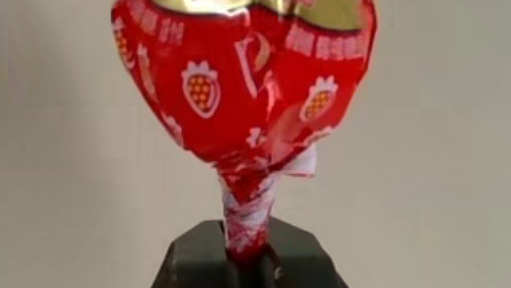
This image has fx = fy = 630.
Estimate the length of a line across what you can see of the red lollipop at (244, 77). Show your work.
Actual size ≈ 3.0 cm
Edge pixels: (161, 125), (375, 3)
Size in the image = √((375 − 161)² + (125 − 3)²) = 246 px
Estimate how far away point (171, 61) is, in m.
0.07
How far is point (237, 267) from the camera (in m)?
0.08
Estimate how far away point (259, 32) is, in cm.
6.8
